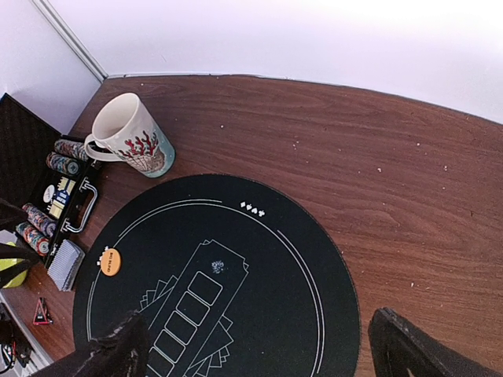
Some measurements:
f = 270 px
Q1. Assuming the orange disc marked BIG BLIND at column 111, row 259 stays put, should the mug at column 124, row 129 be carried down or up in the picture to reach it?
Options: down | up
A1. down

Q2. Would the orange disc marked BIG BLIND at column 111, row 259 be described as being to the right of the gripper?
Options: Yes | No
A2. No

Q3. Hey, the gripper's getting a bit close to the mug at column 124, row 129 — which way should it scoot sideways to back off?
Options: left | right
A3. right

